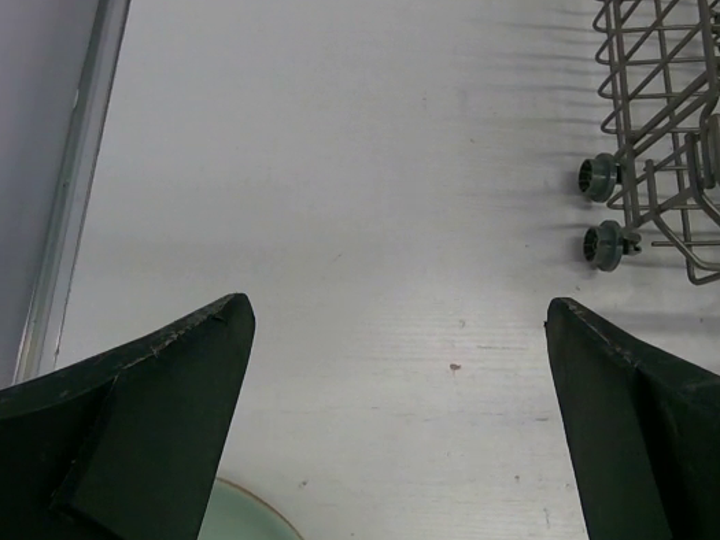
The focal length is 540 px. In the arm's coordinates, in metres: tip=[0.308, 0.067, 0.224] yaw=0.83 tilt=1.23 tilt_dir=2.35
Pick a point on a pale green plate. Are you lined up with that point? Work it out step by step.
Pale green plate: pixel (248, 539)
Spot straight below the gripper: (363, 381)
Gap right in the image ≈ -0.064 m
Gap up in the image ≈ -0.091 m
Image right, in the arm's axes = (cos(yaw), sin(yaw)) = (cos(0.83), sin(0.83)) = (0.675, 0.738)
Image up, in the arm's axes = (-sin(yaw), cos(yaw)) = (-0.738, 0.675)
Move = gap right * image right + gap up * image up = -0.064 * (0.675, 0.738) + (-0.091) * (-0.738, 0.675) = (0.024, -0.109) m
Goal = tip + move = (0.308, 0.067) + (0.024, -0.109) = (0.332, -0.042) m
Length of the move = sqrt(0.024^2 + (-0.109)^2) = 0.112 m
Lined up (within 0.02 m)? 0.112 >= 0.02, so no
